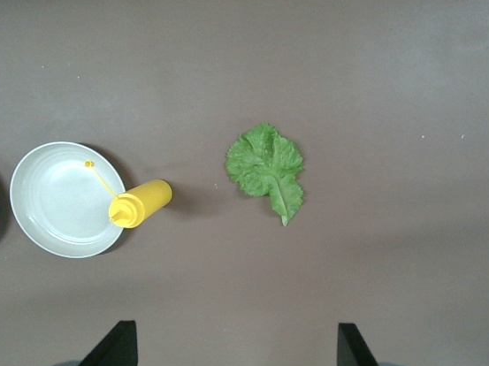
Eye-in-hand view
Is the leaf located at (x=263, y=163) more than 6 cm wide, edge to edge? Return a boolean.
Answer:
True
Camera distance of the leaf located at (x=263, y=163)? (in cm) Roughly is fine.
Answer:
56 cm
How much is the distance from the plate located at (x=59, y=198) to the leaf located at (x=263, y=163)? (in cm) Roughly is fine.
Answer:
36 cm
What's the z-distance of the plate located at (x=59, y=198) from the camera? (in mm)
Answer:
591 mm
